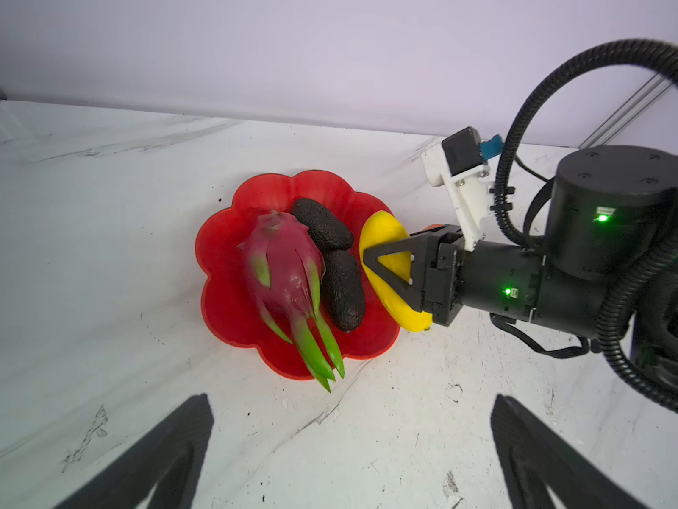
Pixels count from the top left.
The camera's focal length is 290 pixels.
**Question:** How far ahead, along the approach direction, is the mango at x=379, y=231 from the gripper fingers? Reply in plain English.
**Answer:** The mango at x=379, y=231: 21 centimetres.

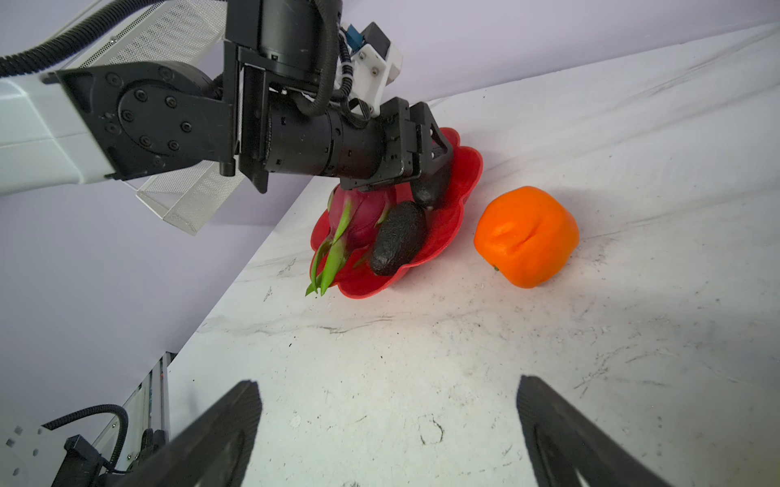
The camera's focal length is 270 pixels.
**Question:** How far ahead, along the approach direction, is the round orange fruit from the gripper fingers? Reply in plain English.
**Answer:** The round orange fruit: 12 centimetres.

